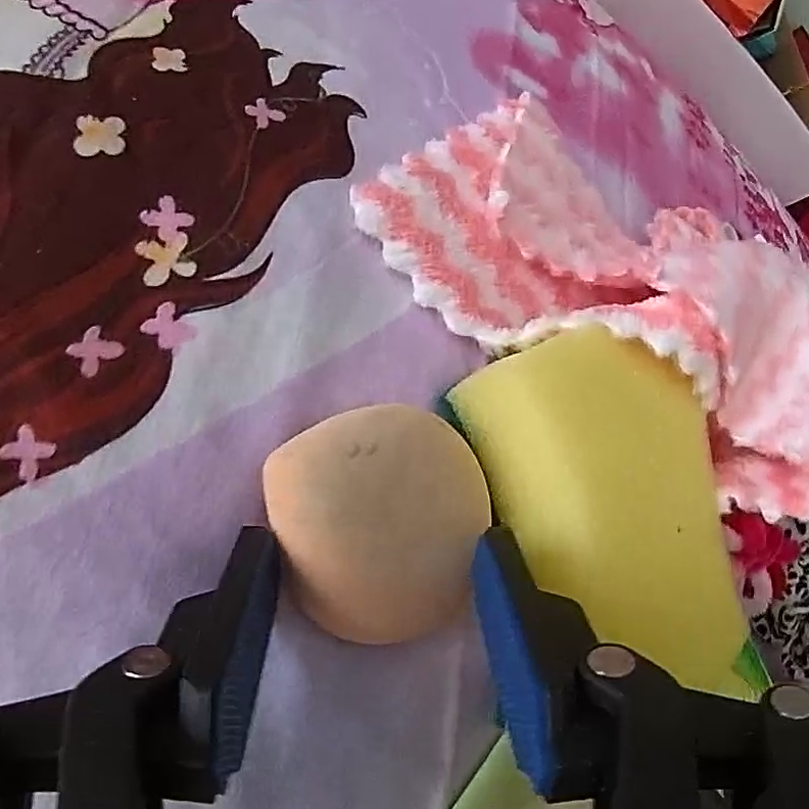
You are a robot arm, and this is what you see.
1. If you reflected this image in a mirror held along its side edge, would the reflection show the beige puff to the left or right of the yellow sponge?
right
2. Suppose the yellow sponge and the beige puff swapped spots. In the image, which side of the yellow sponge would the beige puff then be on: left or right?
right
